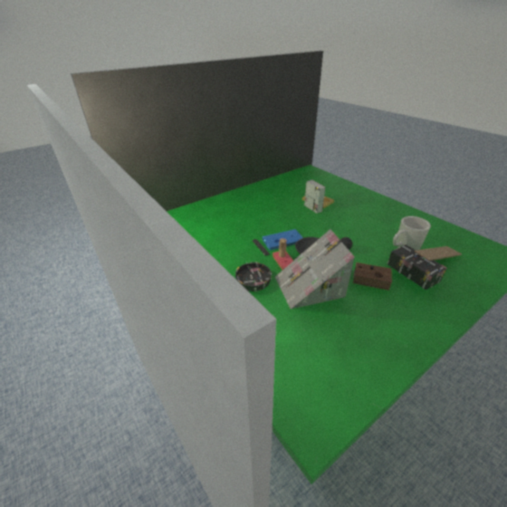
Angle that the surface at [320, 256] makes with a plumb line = 49°
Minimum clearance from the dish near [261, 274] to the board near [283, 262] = 4.3 cm
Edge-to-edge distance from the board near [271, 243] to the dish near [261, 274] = 9.4 cm
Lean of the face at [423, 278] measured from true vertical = 1°
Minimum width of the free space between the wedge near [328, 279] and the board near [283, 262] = 1.4 cm
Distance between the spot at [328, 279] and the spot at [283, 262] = 18.5 cm
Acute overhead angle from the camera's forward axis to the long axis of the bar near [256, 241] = 25°
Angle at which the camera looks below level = 37°
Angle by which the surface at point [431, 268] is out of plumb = 90°
